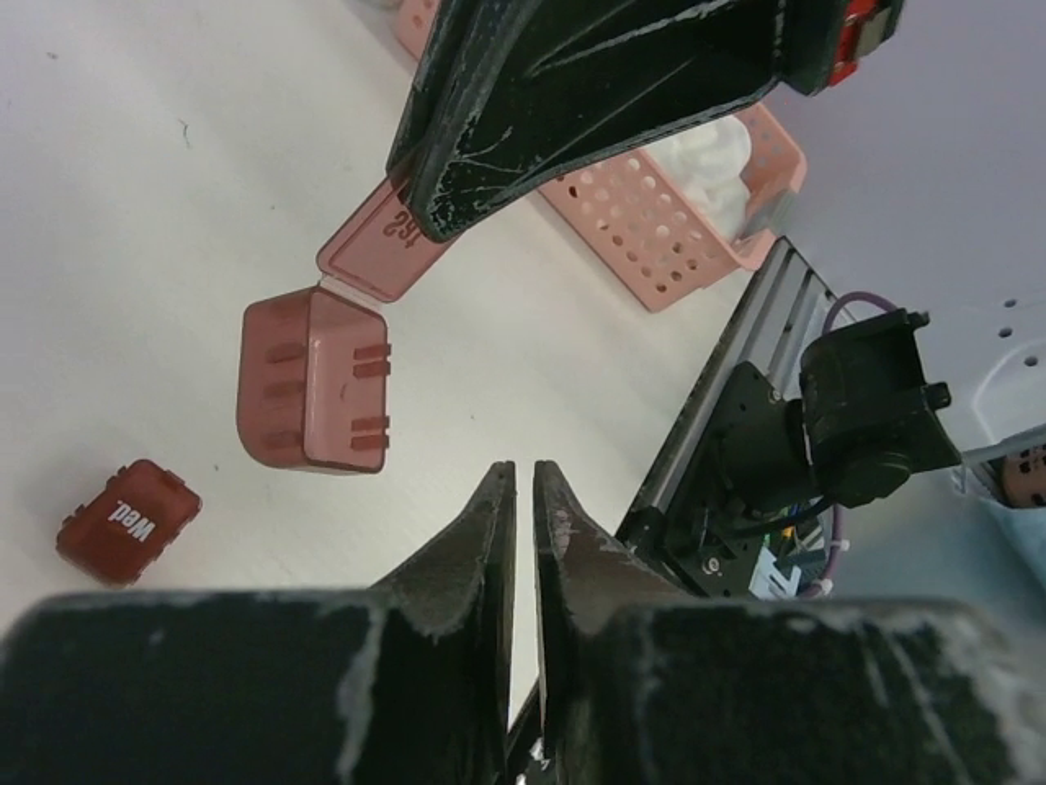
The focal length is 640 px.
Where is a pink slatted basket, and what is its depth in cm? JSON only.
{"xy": [623, 205], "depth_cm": 42.3}
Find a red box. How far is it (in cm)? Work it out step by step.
Position in the image: (115, 535)
Edges: (98, 496), (160, 553)
Span in pixels = √((160 − 98)² + (553 − 496)²) = 84 px
Physical span ≈ 2.8 cm
Distance from the camera = focal length × physical span / span in pixels = 640 × 2.8 / 84 = 21.3 cm
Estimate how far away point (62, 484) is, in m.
0.226
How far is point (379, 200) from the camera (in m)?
0.129
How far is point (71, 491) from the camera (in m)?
0.227
